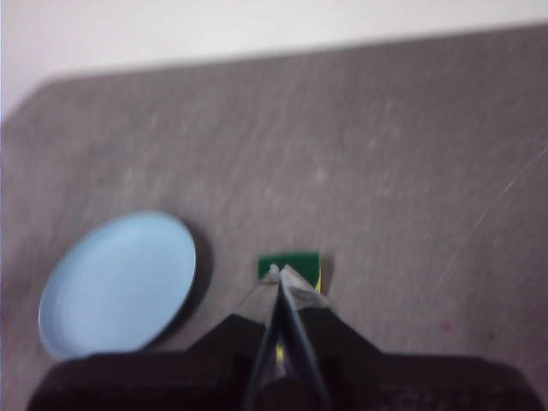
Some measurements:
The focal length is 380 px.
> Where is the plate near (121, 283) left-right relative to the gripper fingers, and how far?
19.7 centimetres left.
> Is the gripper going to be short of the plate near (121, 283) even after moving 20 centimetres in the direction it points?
Yes.
